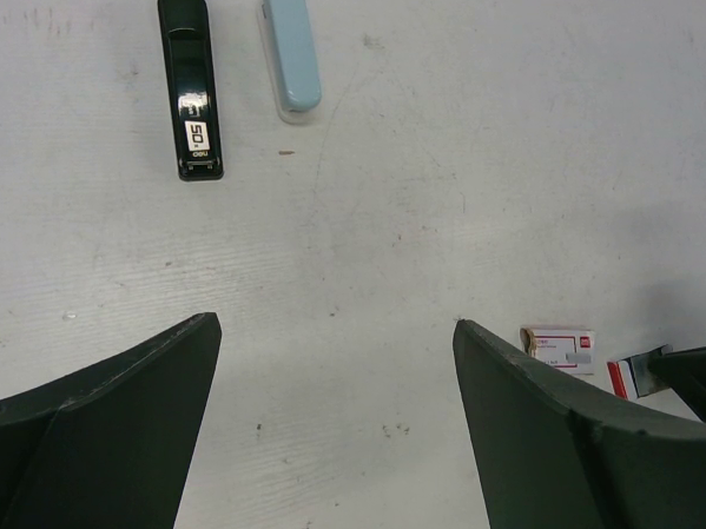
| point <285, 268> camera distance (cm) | 35 |
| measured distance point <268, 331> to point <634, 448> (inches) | 12 |
